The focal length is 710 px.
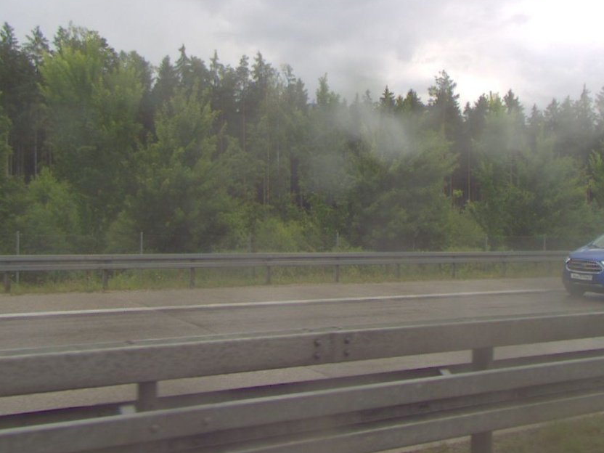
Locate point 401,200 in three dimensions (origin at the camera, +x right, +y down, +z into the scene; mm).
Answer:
(3201, -828, 23021)

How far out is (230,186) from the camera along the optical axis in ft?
67.9

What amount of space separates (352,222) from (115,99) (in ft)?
27.0

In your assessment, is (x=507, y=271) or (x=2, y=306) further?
(x=507, y=271)

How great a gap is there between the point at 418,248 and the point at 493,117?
817cm

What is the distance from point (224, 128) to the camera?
21.1 m

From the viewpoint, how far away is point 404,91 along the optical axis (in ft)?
75.6

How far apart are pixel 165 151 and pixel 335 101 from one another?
556 centimetres

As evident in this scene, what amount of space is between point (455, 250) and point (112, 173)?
32.5 feet

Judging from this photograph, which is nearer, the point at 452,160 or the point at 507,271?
the point at 507,271

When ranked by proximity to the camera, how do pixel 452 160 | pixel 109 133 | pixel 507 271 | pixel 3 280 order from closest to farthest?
pixel 3 280, pixel 109 133, pixel 507 271, pixel 452 160

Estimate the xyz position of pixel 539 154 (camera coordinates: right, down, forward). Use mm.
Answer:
(8970, -2592, 27058)

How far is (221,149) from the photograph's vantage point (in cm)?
1999

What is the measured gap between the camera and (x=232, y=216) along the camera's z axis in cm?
1986

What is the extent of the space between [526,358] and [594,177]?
27173 millimetres

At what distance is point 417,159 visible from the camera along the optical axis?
76.5ft

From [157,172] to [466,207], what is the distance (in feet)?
41.6

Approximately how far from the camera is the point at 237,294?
13640 mm

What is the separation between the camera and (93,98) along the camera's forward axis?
1783 centimetres

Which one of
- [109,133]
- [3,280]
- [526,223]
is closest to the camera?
[3,280]

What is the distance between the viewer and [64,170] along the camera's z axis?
60.4ft

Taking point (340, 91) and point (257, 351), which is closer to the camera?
point (257, 351)

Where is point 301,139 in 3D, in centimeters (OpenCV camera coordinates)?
(-3, -260, 2198)
